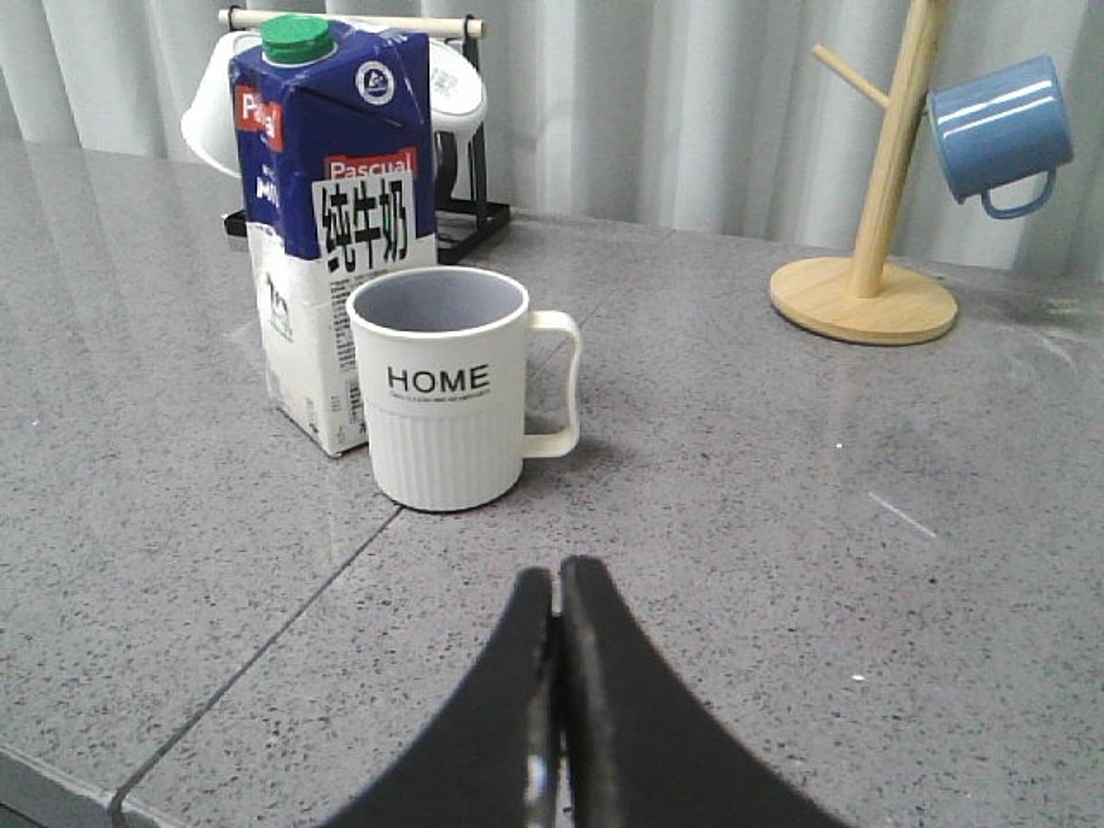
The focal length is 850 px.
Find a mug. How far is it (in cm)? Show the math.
Pixel: (445, 447)
Opposite edges: (454, 267), (492, 499)
Size in the image = √((492 − 454)² + (499 − 267)²) = 235 px
True size ≈ 11.4 cm
Distance from the camera = focal length × true size ÷ size in the image = 850 × 11.4 ÷ 235 = 41.2 cm
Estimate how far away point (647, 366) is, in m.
0.540
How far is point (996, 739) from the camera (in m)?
0.299
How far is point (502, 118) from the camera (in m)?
0.820
